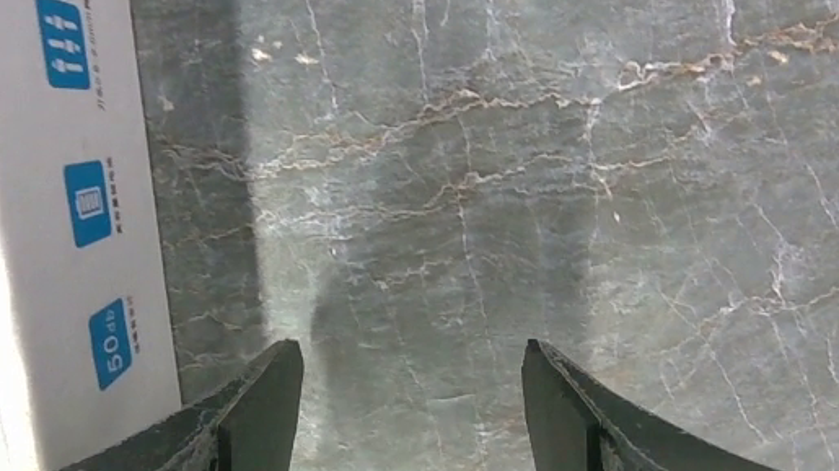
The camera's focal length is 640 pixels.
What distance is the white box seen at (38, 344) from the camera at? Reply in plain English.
Its depth is about 4.2 in.
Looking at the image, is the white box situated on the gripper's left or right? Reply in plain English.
Hmm, left.
